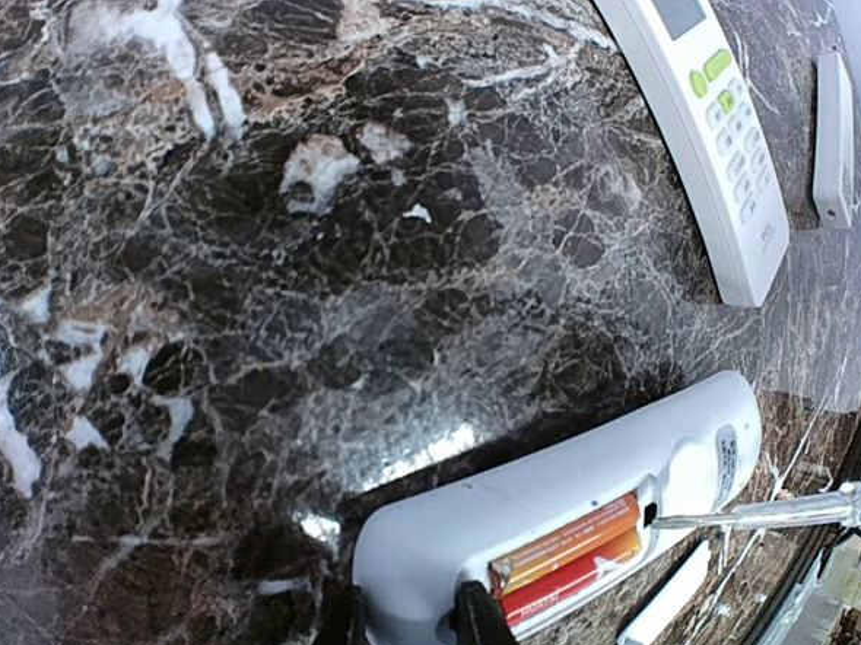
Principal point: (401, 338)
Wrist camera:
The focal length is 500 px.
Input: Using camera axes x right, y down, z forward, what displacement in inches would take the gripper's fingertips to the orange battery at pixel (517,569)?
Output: (0.8, -0.2, 0.1)
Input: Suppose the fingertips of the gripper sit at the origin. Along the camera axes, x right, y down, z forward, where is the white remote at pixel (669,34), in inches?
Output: (3.0, -5.7, 0.9)
